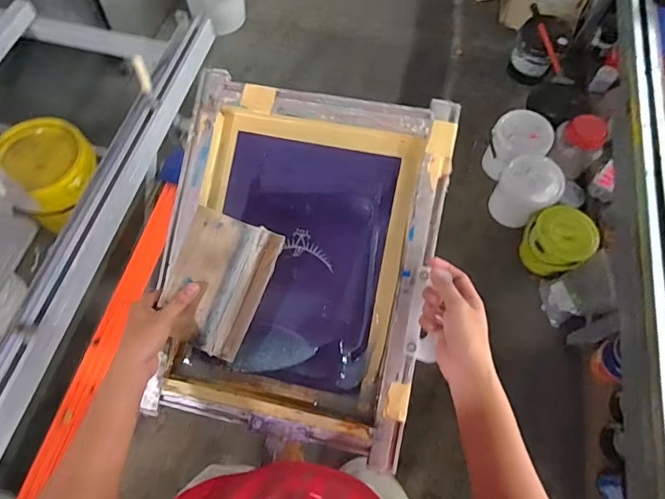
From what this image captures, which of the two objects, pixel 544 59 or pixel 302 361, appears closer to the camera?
pixel 302 361

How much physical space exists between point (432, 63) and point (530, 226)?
91.3cm

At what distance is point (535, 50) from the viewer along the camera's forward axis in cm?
189.7

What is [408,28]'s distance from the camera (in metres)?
2.160

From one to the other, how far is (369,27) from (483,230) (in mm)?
1162

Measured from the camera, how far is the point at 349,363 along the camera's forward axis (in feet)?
2.061

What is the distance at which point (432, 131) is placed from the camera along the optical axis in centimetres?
61.8

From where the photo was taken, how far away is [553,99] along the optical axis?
1755mm

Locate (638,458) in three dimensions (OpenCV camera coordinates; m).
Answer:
(0.466, 0.318, 0.711)

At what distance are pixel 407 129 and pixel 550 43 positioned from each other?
5.277 feet

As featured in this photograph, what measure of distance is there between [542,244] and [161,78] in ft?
4.203

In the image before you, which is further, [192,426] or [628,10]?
[192,426]

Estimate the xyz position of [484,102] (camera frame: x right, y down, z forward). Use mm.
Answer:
(668, -649, 2003)

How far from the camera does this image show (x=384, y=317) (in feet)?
2.065

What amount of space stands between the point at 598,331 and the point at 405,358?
3.415 ft

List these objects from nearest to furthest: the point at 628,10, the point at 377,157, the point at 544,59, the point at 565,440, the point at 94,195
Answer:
the point at 377,157, the point at 94,195, the point at 628,10, the point at 565,440, the point at 544,59

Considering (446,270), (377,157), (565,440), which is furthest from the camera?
(565,440)

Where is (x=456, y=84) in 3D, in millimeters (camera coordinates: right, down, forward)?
(570, -765, 2095)

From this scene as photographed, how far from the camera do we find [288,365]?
0.629m

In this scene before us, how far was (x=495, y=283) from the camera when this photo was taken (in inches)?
67.92

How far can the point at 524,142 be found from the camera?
164.6 cm

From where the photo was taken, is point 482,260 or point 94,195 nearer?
point 94,195

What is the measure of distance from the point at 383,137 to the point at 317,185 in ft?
0.376
